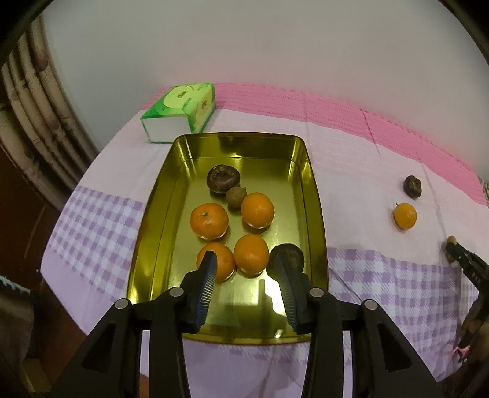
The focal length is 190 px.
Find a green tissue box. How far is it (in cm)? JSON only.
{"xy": [184, 111], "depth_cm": 25.4}
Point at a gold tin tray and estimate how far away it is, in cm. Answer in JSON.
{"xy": [247, 313], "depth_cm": 17.1}
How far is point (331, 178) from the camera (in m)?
0.257
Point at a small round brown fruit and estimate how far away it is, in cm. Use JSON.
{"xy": [223, 177], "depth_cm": 23.0}
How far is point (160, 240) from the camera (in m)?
0.205
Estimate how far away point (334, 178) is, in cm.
25.8
